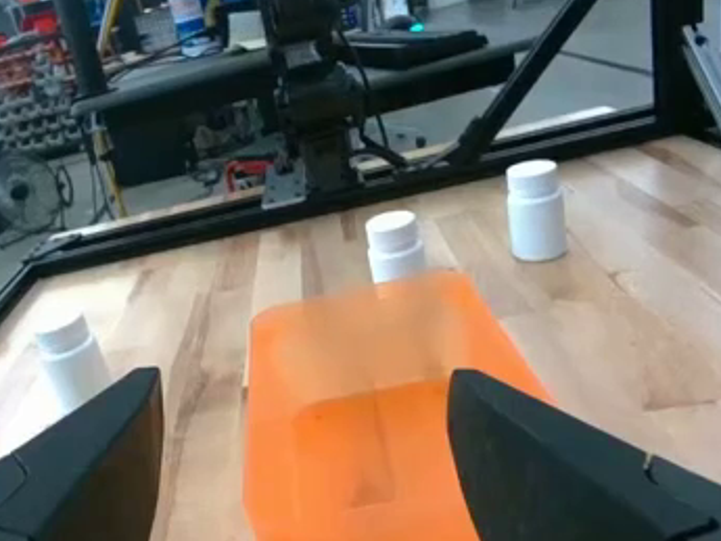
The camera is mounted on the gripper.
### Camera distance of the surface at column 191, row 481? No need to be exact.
It's 39 cm away.

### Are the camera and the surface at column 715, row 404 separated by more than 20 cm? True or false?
true

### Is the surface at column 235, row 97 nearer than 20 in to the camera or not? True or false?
false

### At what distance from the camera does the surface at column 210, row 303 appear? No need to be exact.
61 cm or so.

